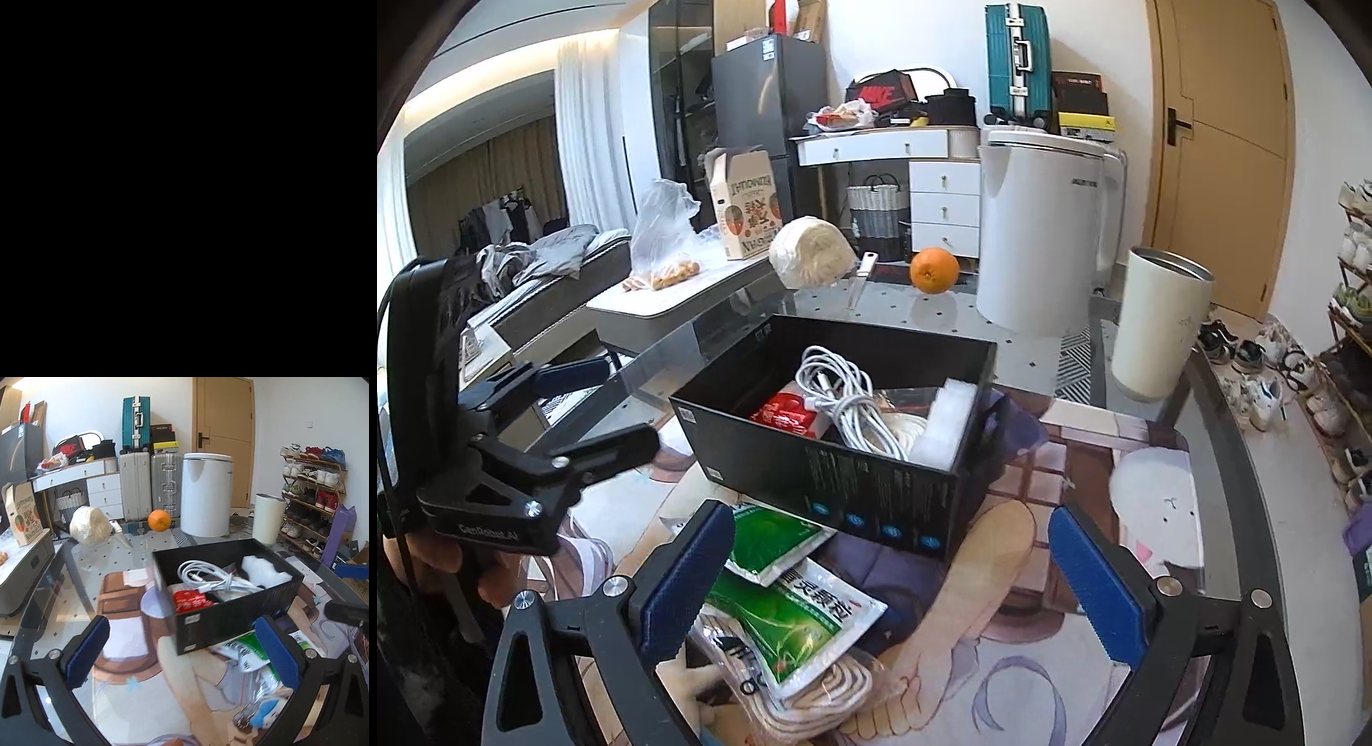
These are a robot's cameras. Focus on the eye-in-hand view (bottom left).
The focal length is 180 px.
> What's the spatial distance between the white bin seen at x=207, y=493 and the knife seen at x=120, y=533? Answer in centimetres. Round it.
27 cm
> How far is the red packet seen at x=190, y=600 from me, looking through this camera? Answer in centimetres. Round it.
22 cm
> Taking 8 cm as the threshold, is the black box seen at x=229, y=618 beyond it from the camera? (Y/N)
Y
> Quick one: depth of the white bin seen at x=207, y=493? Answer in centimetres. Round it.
42 cm
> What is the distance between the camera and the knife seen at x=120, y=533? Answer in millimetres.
482 mm
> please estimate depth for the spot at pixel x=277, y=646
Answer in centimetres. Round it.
8 cm
